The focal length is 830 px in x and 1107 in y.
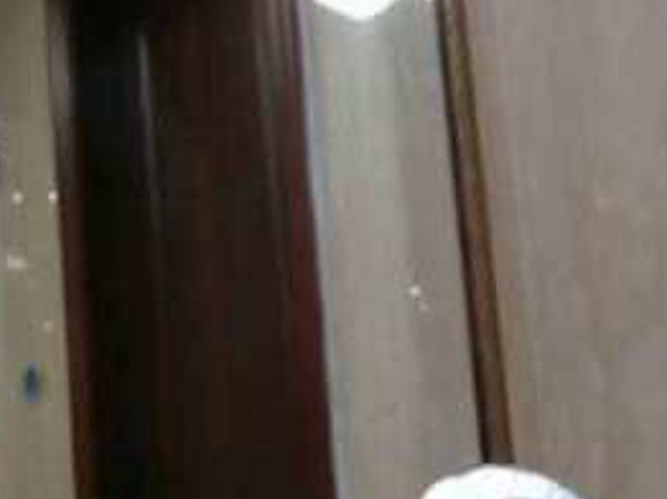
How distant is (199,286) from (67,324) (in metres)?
0.316

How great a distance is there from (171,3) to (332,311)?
0.804 metres

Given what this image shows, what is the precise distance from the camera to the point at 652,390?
853 mm

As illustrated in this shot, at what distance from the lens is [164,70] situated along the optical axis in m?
1.816

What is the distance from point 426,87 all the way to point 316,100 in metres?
0.212

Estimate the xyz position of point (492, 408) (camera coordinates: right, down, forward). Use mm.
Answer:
(164, 122, 842)

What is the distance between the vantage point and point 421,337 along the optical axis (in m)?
1.099

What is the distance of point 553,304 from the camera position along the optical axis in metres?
0.954

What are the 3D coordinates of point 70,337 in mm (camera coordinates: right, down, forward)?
(-535, 139, 1777)

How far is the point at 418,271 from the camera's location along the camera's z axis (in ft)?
3.647

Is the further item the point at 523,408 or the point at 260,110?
the point at 260,110

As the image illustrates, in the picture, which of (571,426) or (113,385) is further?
(113,385)

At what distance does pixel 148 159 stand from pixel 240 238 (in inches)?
14.60

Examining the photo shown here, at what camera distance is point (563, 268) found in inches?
37.40

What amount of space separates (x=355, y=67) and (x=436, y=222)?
0.238 metres

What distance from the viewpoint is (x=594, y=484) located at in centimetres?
89.7

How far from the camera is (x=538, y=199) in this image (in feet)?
3.228

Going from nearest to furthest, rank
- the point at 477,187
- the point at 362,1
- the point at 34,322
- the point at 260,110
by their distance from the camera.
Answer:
the point at 477,187, the point at 362,1, the point at 260,110, the point at 34,322

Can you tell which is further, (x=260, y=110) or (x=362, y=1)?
(x=260, y=110)

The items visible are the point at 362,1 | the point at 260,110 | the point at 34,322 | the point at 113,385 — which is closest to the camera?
the point at 362,1

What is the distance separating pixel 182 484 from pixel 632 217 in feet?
3.491

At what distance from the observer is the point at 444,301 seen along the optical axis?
3.527ft

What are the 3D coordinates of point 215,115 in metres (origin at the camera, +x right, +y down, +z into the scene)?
(-0.221, -0.187, 1.662)
